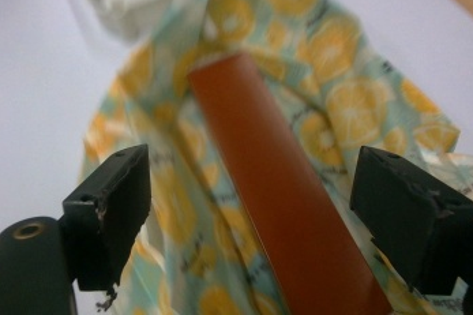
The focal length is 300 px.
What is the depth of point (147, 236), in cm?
19.1
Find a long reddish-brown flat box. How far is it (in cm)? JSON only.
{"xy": [281, 192], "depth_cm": 17.6}
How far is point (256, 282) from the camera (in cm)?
20.5
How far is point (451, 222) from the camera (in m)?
0.064
